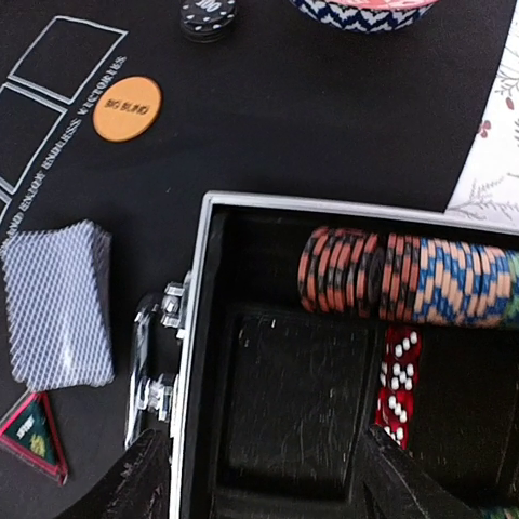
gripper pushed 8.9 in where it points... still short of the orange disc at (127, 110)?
no

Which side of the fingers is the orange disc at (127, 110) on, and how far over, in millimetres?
Close to 86 mm to the left.

